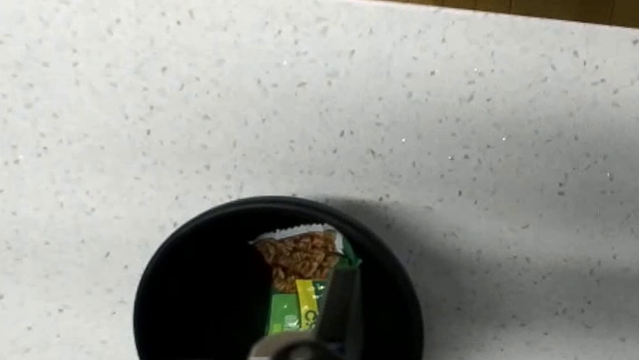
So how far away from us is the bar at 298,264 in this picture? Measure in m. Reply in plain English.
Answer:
From the viewpoint of this photo, the bar at 298,264 is 0.31 meters away.
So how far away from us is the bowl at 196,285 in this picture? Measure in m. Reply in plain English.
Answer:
From the viewpoint of this photo, the bowl at 196,285 is 0.32 meters away.
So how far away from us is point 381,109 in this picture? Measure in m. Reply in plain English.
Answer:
From the viewpoint of this photo, point 381,109 is 0.30 meters away.
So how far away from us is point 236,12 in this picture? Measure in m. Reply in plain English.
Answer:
From the viewpoint of this photo, point 236,12 is 0.30 meters away.
